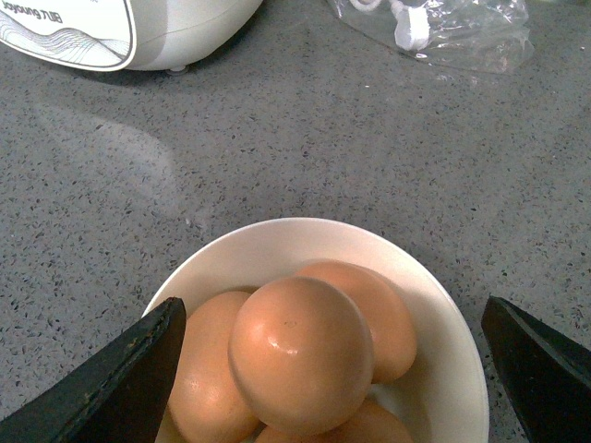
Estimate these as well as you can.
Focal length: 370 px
The move that takes the tool tip to the bowl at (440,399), in its own frame, is 4cm right, 5cm down and 0cm forward.
Measured sideways from the fingers, the position of the white appliance is 14cm left.
The white appliance lies ahead of the gripper tips, along the gripper axis, by 19cm.
